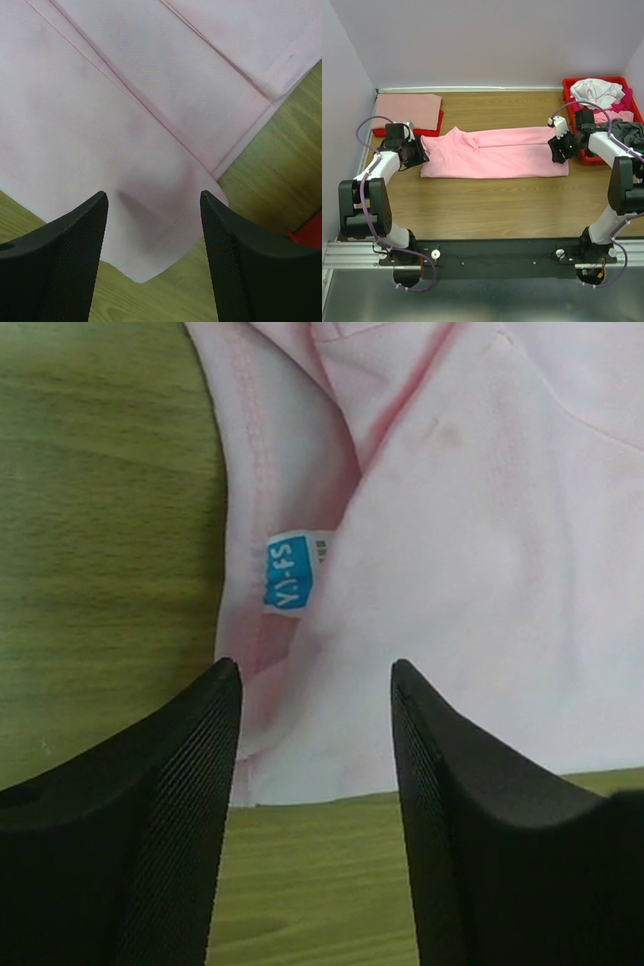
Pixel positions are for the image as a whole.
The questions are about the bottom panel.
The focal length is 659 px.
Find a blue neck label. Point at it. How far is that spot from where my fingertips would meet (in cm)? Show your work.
Where the fingertips would meet: pixel (311, 674), depth ≈ 14.9 cm
Blue neck label: pixel (285, 571), depth ≈ 17.6 cm
Forward = object depth - fingertip depth = 17.6 - 14.9 = 2.7 cm
Right of the fingertips ≈ -0.8 cm
Down from the fingertips ≈ -2.4 cm
Straight-line distance = √(forward² + right² + down²) = √(2.7² + (-0.8)² + (-2.4)²) = 3.7 cm
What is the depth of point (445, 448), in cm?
16.9
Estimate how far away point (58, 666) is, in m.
0.174
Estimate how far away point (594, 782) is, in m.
0.242
